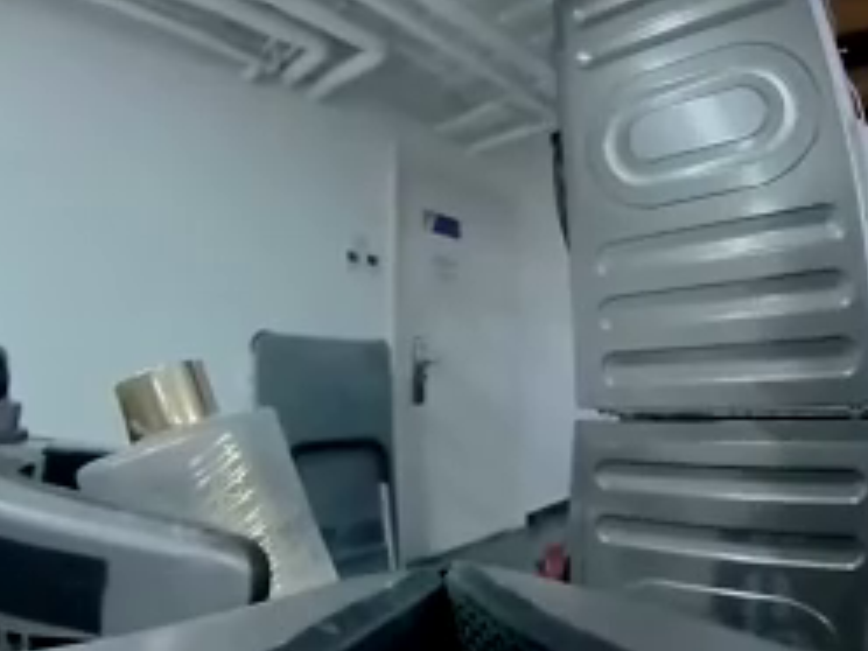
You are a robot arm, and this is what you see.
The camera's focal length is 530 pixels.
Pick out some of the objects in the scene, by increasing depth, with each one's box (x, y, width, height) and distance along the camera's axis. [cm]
- plastic wrap roll: [77, 410, 263, 188], 13.9 cm
- brown tape roll: [116, 360, 101, 81], 15.2 cm
- gray chair: [252, 332, 147, 246], 197.7 cm
- white door: [396, 154, 129, 406], 288.3 cm

